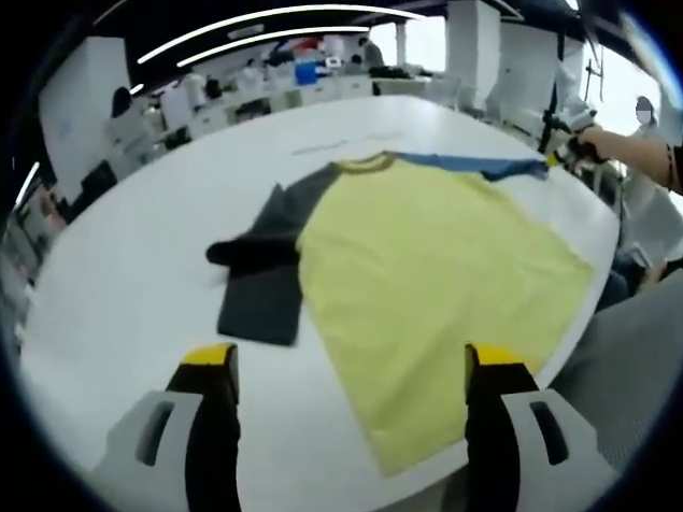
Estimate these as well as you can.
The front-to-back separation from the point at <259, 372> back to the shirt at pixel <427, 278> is five centimetres.
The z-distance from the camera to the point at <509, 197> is thirty-one centimetres.
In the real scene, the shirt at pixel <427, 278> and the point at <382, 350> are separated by nine centimetres, point to point.
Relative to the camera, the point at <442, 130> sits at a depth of fifty-five centimetres.
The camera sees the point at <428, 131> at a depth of fifty-four centimetres.
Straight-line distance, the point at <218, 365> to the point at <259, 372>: eleven centimetres.
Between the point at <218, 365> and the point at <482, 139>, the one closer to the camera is the point at <218, 365>.
